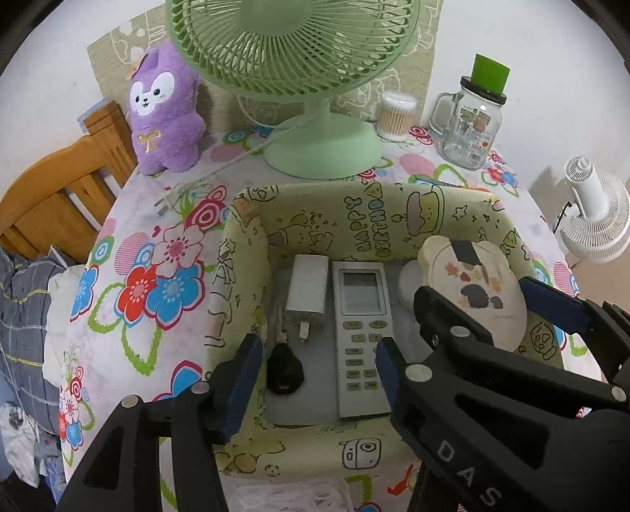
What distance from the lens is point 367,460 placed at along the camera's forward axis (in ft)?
0.23

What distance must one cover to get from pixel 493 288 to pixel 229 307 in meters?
0.14

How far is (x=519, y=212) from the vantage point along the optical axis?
0.916ft

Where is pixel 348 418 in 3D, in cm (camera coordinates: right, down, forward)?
(2.3, 11.1, 14.4)

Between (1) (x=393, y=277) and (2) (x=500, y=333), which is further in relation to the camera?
(1) (x=393, y=277)

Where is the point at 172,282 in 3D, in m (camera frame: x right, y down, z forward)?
(-0.147, 0.025, 0.229)

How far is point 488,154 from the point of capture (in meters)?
0.36

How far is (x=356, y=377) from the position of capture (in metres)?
0.15

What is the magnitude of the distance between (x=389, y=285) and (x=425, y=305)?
103 mm

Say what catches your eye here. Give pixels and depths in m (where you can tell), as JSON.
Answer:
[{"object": "grey remote", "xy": [361, 332], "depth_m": 0.171}, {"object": "yellow cartoon-print box", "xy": [355, 218], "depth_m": 0.170}, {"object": "purple plush toy", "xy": [163, 112], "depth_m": 0.263}, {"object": "green desk fan", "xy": [314, 50]}, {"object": "wooden chair", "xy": [48, 194]}, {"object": "white charger", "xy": [306, 291], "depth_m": 0.170}]

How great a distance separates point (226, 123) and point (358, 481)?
0.52m

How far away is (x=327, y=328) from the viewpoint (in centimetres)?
19.3

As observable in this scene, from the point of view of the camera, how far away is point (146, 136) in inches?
10.94

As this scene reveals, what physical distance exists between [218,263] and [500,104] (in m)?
0.38

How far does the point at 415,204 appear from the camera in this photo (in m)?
0.16

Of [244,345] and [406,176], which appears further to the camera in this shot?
[406,176]

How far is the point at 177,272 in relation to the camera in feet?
0.77

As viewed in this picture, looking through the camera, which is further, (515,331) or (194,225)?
(194,225)
